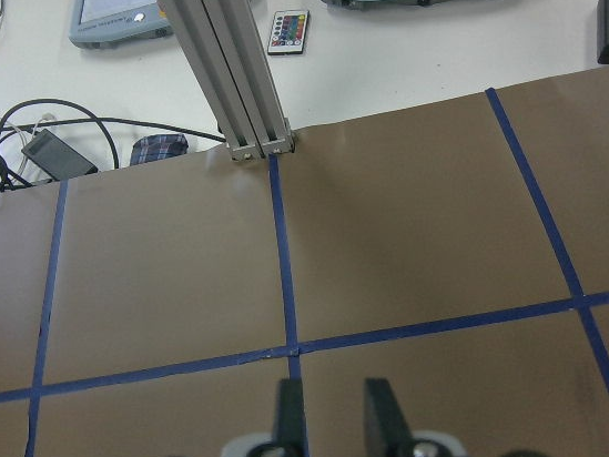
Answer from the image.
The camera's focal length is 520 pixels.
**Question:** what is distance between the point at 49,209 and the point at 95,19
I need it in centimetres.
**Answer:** 37.9 centimeters

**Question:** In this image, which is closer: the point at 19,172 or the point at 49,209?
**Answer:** the point at 49,209

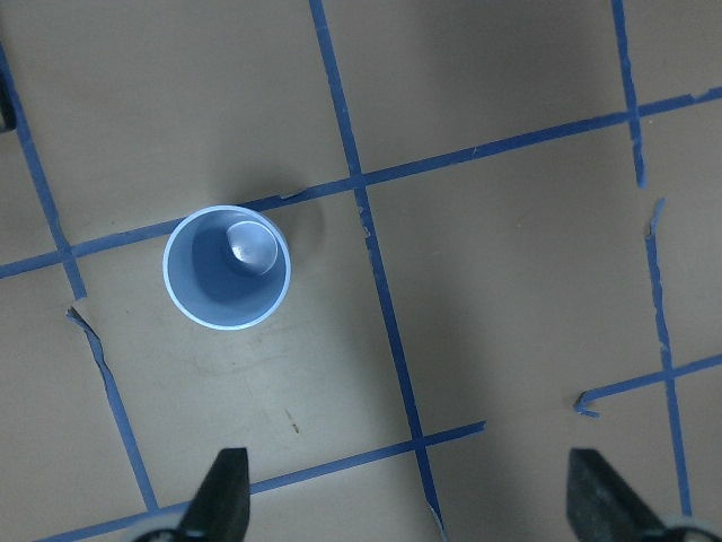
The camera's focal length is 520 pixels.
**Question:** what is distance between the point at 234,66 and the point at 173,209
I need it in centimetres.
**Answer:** 12.3 centimeters

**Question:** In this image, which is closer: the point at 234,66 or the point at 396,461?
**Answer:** the point at 234,66

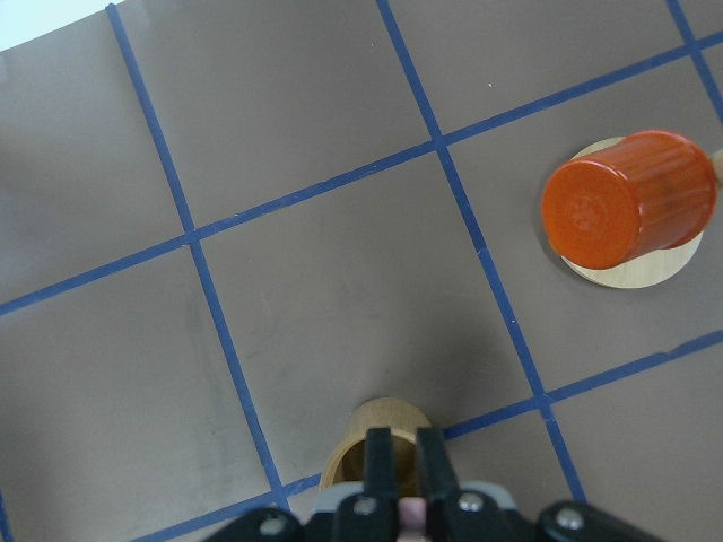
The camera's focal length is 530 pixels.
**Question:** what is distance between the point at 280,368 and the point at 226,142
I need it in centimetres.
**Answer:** 21.0 centimeters

